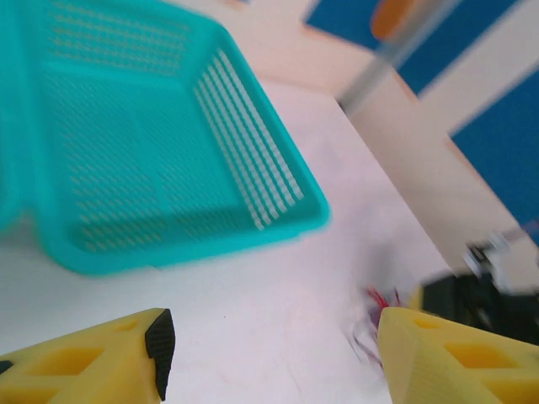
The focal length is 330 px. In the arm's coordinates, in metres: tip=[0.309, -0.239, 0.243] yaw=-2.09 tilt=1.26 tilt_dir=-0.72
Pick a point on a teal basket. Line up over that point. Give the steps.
Teal basket: pixel (148, 151)
Spot straight below the gripper: below the picture
Error right in the picture: about -0.046 m
Error up in the picture: about 0.279 m
Picture right, in the arm's axes = (cos(yaw), sin(yaw)) = (cos(-2.09), sin(-2.09)) = (-0.496, -0.868)
Picture up, in the arm's axes = (-sin(yaw), cos(yaw)) = (0.868, -0.496)
Move = error right * picture right + error up * picture up = -0.046 * (-0.496, -0.868) + 0.279 * (0.868, -0.496) = (0.265, -0.098) m
Goal = tip + move = (0.309, -0.239) + (0.265, -0.098) = (0.574, -0.337) m
Distance to move = sqrt(0.265^2 + (-0.098)^2) = 0.283 m
Lined up to begin with (within 0.02 m)? 0.283 >= 0.02, so no
